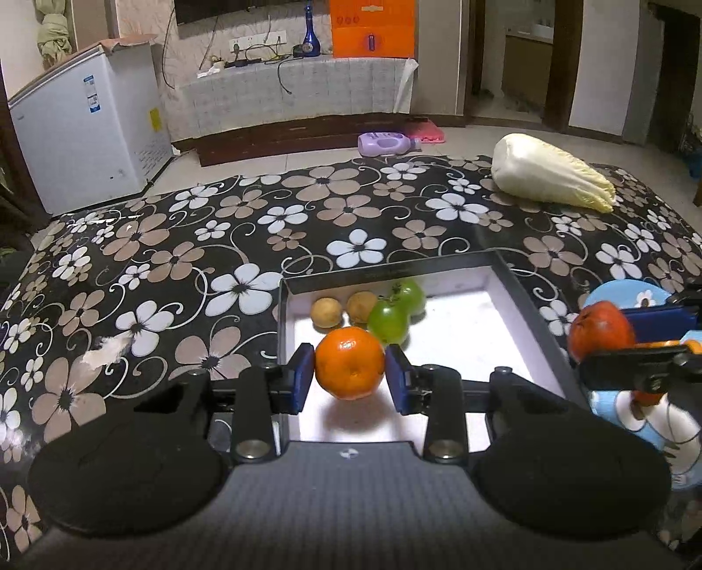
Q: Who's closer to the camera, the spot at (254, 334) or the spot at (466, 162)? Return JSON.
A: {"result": "spot at (254, 334)"}
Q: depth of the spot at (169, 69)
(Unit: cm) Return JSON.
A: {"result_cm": 149.9}
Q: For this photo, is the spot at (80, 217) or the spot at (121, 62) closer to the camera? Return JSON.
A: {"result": "spot at (80, 217)"}
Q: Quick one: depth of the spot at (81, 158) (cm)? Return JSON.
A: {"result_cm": 121.1}
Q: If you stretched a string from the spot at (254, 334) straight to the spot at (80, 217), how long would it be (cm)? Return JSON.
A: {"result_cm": 45.9}
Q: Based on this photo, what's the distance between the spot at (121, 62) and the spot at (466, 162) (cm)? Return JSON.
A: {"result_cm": 168.6}
